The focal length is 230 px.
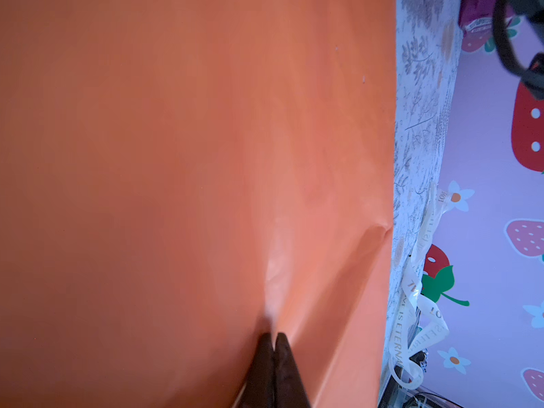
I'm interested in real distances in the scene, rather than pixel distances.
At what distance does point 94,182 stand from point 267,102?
2.03 inches

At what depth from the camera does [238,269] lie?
0.078 metres

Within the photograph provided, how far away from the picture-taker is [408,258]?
329 millimetres

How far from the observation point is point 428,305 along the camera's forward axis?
12.57 inches

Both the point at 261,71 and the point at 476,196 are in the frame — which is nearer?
the point at 261,71

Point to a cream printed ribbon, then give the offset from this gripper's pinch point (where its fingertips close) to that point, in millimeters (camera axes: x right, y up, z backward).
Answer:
(413,318), offset (211, -105, -239)

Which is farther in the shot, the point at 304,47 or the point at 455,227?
the point at 455,227

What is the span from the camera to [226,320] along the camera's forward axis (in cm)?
7.7

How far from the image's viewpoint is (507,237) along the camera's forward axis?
0.432 m

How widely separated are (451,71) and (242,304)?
1.476ft

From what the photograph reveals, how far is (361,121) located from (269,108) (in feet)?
0.267

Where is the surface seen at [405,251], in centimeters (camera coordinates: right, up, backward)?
(18.6, -6.2, -31.3)

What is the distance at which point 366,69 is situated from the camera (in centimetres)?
13.0

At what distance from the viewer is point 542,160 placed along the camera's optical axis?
386 mm

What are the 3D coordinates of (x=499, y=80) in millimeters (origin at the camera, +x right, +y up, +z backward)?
(399, 201, -404)

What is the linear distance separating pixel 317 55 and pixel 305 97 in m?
0.017

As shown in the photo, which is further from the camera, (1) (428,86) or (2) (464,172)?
(2) (464,172)

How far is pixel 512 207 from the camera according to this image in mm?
420
